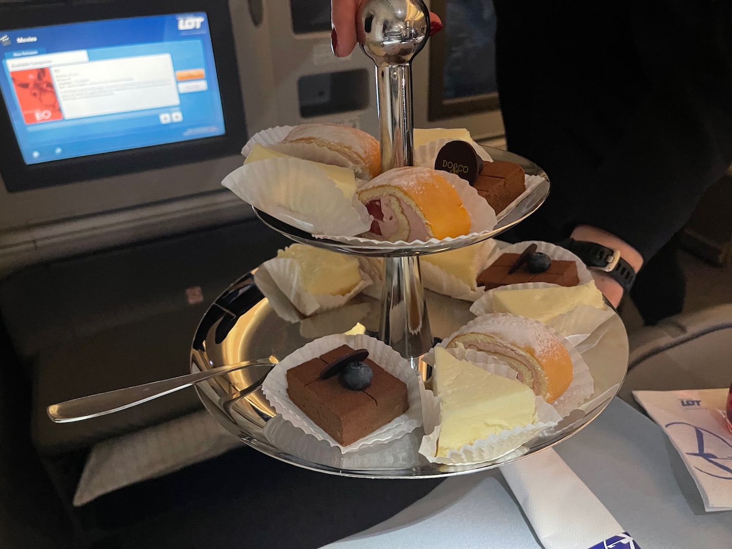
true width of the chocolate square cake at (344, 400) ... 5.0 centimetres
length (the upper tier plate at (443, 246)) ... 15.2 centimetres
